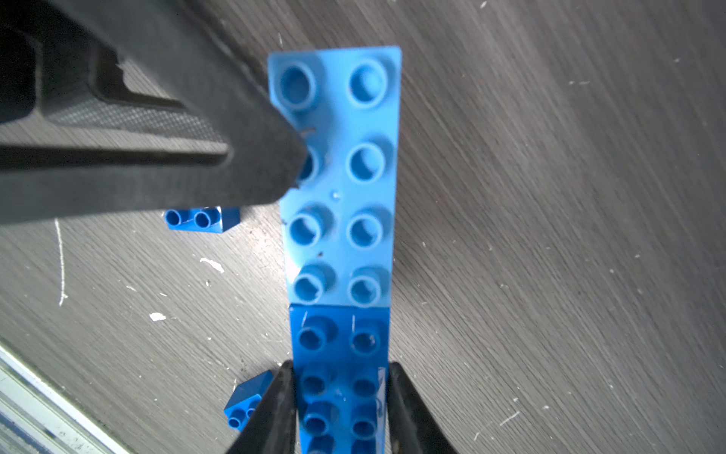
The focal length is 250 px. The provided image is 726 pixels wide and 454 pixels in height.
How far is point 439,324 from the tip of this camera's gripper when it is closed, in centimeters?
8.6

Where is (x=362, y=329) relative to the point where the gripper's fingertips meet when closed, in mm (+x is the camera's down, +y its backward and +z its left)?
(-24, 22, -2)

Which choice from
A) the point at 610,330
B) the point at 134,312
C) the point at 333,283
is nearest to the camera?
the point at 333,283

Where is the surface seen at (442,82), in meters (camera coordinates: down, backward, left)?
(-0.068, -0.127, -0.044)

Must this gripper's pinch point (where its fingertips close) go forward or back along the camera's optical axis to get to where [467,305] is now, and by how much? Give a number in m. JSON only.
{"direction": "forward", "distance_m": 0.062}

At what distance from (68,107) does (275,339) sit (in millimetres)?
146

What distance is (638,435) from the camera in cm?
17.3

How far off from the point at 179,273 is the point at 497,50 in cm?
21.7

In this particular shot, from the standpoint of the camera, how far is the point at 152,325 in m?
0.179

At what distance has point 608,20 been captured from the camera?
11.6 cm

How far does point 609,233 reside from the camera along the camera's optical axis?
140mm

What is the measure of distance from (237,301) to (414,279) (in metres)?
0.116

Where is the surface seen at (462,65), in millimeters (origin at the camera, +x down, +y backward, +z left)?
(-74, -124, -53)

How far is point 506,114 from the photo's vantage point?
12.8 cm

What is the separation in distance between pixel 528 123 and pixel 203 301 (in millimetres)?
216

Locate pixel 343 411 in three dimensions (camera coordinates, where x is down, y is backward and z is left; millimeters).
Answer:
(55, -82, 3)

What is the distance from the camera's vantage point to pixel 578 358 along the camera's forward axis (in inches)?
6.33

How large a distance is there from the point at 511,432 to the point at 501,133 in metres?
0.190

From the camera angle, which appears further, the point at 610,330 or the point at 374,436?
the point at 610,330

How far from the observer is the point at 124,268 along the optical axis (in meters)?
0.169

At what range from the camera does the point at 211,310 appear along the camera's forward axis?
0.564ft

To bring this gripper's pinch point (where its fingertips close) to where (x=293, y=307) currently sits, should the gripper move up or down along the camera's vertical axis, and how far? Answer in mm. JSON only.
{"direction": "up", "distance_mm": 29}

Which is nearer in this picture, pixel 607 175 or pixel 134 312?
pixel 607 175

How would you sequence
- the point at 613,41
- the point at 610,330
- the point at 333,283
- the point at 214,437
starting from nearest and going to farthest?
the point at 333,283 → the point at 613,41 → the point at 610,330 → the point at 214,437

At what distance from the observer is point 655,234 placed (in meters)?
0.138

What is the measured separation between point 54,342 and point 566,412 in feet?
1.223

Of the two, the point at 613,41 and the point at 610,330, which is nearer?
the point at 613,41
